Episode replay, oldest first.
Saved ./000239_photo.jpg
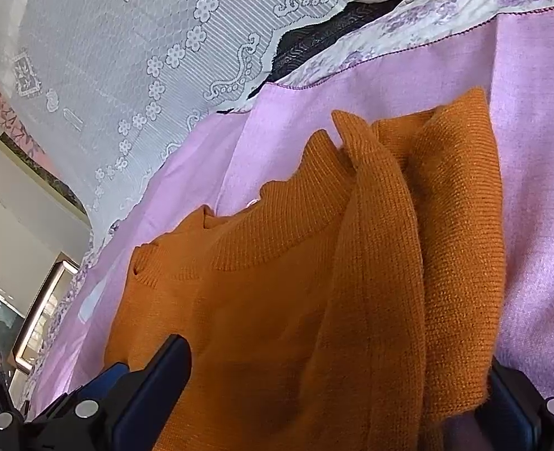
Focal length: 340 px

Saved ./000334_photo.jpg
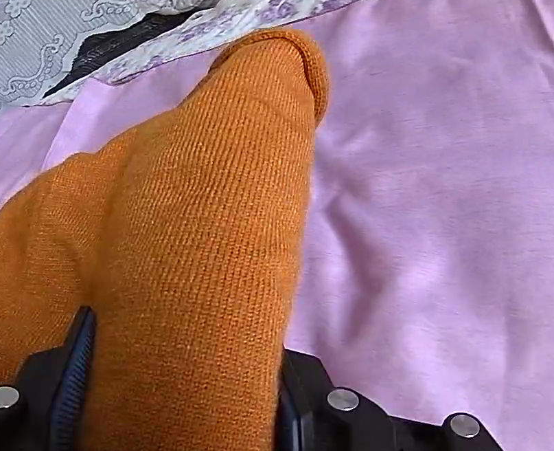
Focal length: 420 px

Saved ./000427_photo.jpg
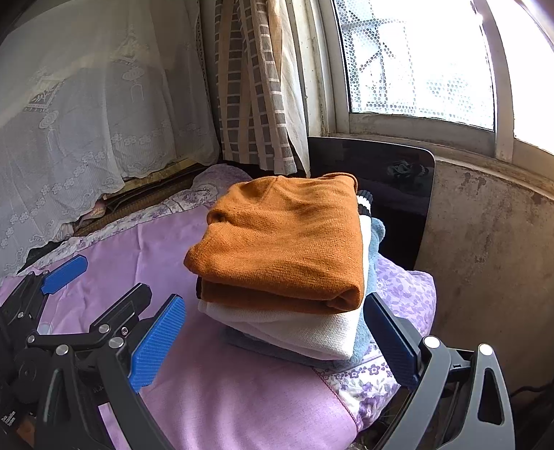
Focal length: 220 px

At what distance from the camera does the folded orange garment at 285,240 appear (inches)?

roughly 7.4 inches

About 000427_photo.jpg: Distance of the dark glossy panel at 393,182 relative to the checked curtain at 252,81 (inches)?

roughly 17.8 inches

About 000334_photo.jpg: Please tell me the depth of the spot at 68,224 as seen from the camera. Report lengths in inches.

roughly 5.4 inches

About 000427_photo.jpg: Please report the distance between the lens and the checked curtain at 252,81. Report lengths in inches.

roughly 20.1 inches

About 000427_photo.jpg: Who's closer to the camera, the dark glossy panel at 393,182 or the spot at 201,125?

the dark glossy panel at 393,182

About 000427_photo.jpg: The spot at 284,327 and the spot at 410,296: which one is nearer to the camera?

the spot at 284,327

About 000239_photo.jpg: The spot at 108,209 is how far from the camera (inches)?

roughly 36.9 inches

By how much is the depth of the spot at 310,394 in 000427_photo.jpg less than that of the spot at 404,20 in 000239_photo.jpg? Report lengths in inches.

2.1 inches

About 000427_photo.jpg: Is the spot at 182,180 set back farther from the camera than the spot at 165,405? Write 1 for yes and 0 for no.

1

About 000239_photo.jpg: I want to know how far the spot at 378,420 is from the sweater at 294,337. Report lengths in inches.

roughly 2.3 inches

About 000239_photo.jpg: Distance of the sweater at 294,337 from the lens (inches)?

roughly 5.1 inches

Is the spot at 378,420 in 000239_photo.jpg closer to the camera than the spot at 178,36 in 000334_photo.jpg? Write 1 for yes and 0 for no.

1

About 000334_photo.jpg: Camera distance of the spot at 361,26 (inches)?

roughly 12.6 inches

